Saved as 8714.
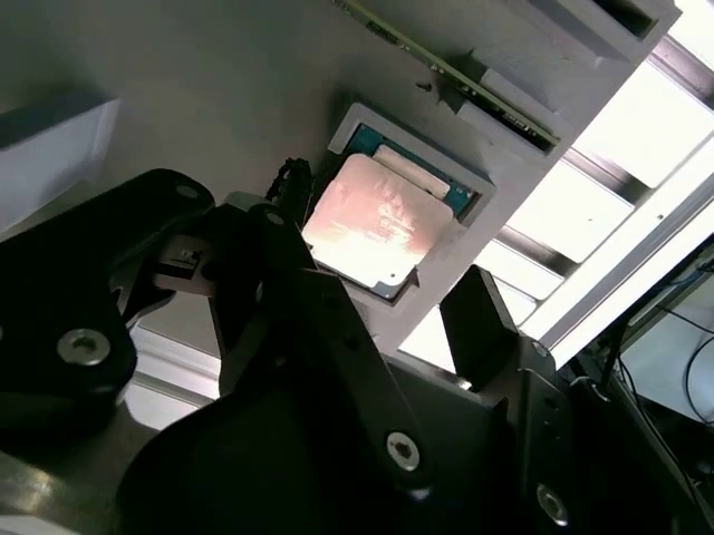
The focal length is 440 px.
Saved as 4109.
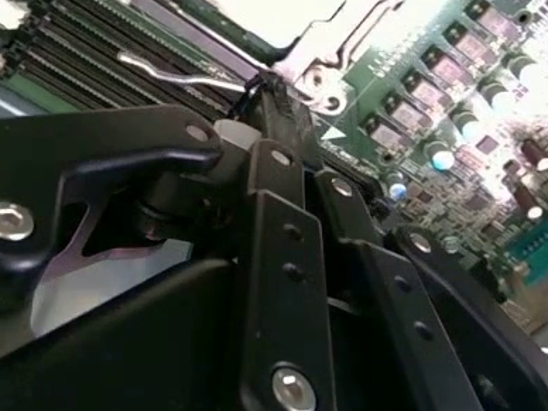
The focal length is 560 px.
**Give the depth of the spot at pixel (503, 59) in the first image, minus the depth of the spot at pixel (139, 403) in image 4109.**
7.4 cm

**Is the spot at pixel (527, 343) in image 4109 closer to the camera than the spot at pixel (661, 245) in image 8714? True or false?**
True

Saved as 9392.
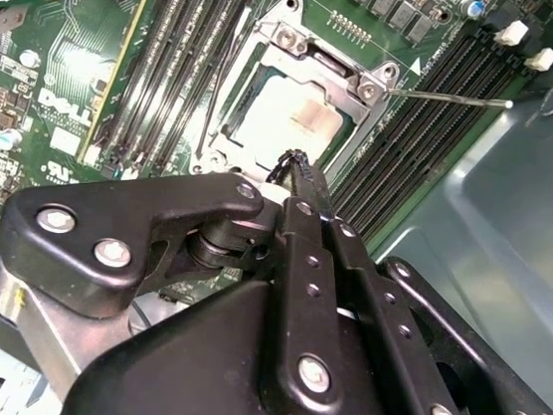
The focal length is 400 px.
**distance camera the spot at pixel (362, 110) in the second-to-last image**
20.6 cm

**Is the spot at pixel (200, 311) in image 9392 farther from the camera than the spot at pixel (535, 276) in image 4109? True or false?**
False

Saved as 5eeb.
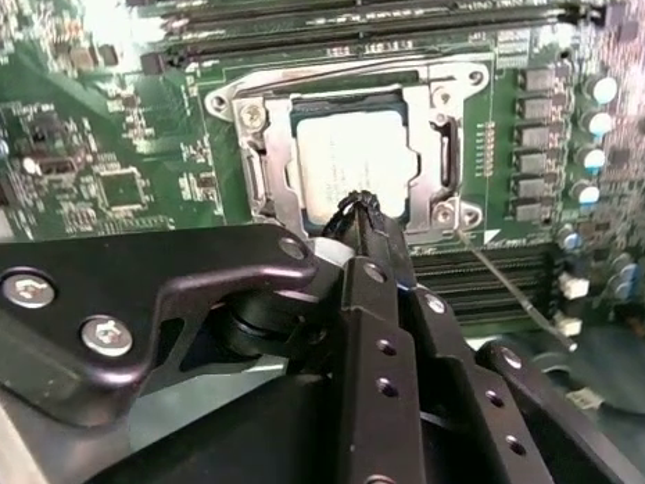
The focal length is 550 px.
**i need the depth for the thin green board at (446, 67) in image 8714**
12.4 cm

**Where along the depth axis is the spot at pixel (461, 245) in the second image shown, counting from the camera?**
24.5 cm

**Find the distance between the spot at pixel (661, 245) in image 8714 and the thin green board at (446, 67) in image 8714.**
12.7 cm

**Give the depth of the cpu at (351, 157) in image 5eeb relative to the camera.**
21.0 cm

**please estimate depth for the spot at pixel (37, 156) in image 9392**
21.0 cm

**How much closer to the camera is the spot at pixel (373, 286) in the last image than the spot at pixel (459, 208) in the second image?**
11.5 cm

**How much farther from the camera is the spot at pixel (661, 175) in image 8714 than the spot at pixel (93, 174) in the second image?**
7.6 cm

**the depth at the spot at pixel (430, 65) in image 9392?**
19.2 cm

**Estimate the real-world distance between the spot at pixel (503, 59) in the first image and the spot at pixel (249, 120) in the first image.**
8.5 cm

